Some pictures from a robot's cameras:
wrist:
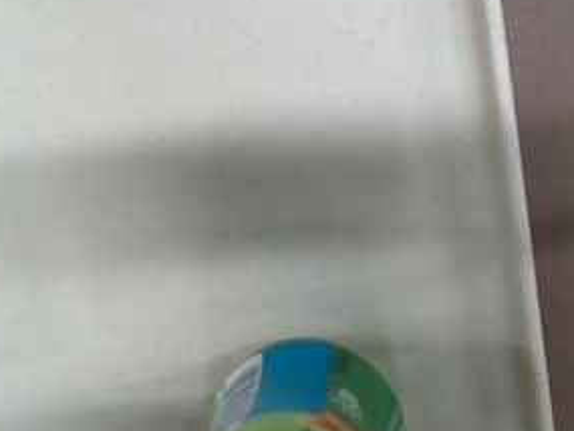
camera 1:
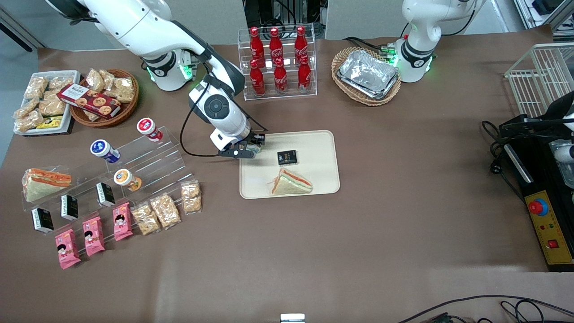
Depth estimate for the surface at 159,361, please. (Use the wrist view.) 21.0 cm
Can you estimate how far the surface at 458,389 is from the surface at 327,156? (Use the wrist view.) 7.0 cm
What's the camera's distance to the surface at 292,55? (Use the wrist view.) 18.3 cm
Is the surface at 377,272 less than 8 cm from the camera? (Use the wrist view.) no
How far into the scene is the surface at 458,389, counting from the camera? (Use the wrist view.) 19.9 cm
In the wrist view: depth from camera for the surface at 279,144 18.9 cm
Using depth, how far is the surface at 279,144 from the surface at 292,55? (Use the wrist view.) 2.1 cm
